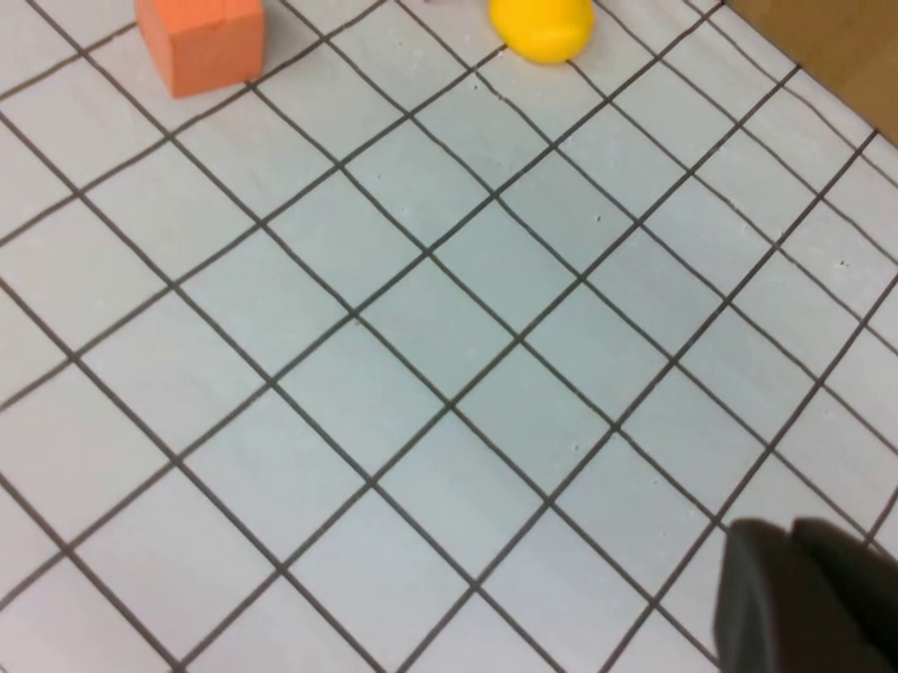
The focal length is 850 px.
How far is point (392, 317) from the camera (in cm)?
31.1
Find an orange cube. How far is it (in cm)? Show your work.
Position in the image: (201, 37)
Edge pixels: (148, 49), (263, 49)
Size in pixels = 263 - 148 = 115 px
True size ≈ 4.3 cm
Depth = focal length * true size / size in pixels = 850 * 4.3 / 115 = 31.8 cm
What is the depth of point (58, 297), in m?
0.285
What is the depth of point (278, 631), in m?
0.260
